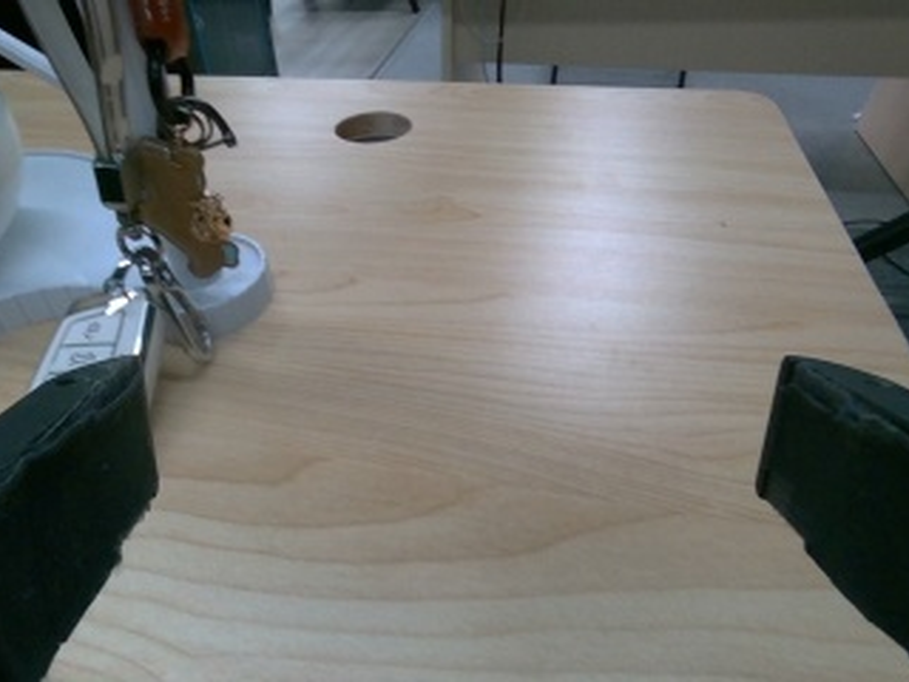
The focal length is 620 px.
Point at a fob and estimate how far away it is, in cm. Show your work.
Pixel: (112, 328)
Opposite edges: (55, 335), (159, 348)
Size in pixels = sqrt((159 - 55)^2 + (348 - 335)^2) = 105 px
Real size: about 3.6 cm
Distance from the camera = focal length * real size / size in pixels = 620 * 3.6 / 105 = 21.3 cm
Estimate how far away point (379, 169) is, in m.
0.353
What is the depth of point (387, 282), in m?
0.270
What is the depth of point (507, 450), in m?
0.199
